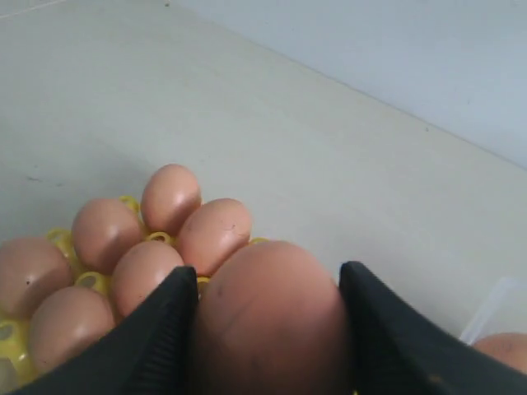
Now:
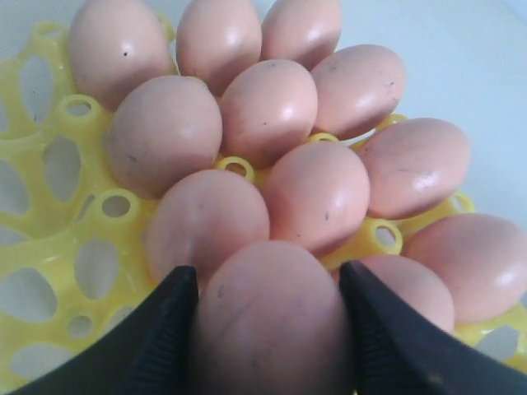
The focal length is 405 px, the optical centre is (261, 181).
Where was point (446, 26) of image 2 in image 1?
[310, 127]
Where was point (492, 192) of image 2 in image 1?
[373, 257]
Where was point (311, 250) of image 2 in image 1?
hidden
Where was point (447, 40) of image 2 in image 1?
[313, 139]
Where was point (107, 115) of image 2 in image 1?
[25, 331]
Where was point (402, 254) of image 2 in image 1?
hidden
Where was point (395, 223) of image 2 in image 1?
hidden
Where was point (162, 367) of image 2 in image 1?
on the gripper
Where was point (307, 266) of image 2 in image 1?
moved
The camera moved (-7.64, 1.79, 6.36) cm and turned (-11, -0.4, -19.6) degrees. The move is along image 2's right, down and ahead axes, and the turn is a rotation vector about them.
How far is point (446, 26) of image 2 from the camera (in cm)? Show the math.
In image 1: (310, 127)
Lens distortion: small
With the camera's turn undone = (310, 127) rotated by (11, 0.4, 19.6) degrees = (344, 68)
Shift in x = 344 - 446 = -102 px
Pixels from centre = 344 - 261 = 83 px
Depth = (focal length · move right - pixels from centre · move ahead) / shift = (405 · (-7.64) - 83 · 6.36) / (-102) = (-3094.2 - 527.88) / (-102) = -3622.08 / (-102) = 35.5 cm
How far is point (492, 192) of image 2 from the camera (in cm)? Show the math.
In image 1: (373, 257)
Lens distortion: small
With the camera's turn undone = (373, 257) rotated by (11, 0.4, 19.6) degrees = (355, 213)
Shift in x = 355 - 492 = -137 px
Pixels from centre = 355 - 261 = 94 px
Depth = (focal length · move right - pixels from centre · move ahead) / shift = (405 · (-7.64) - 94 · 6.36) / (-137) = (-3094.2 - 597.84) / (-137) = -3692.04 / (-137) = 26.9 cm
